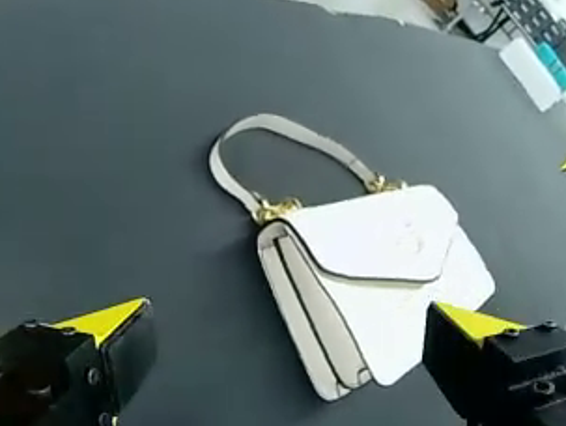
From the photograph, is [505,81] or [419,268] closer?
[419,268]

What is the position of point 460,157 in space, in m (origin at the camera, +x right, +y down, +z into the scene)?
(0.281, -0.083, 0.578)

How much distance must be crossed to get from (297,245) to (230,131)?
132 millimetres

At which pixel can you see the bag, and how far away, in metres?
(372, 277), 0.262 metres

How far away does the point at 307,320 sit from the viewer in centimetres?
26.2

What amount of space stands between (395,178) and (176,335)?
31.0 centimetres

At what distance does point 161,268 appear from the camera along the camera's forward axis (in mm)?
251

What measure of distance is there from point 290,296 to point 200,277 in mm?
63

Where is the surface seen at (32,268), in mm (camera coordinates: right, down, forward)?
(-149, 37, 202)

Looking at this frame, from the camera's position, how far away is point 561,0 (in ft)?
12.583

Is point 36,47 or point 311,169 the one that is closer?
point 36,47

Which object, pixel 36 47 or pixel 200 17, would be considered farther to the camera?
pixel 200 17

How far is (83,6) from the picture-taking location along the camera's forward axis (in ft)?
1.008

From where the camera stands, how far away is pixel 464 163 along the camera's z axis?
579 millimetres

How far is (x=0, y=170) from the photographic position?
211 millimetres

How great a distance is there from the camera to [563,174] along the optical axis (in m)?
1.006

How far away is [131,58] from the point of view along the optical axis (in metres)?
0.313

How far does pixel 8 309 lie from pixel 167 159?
16.2cm
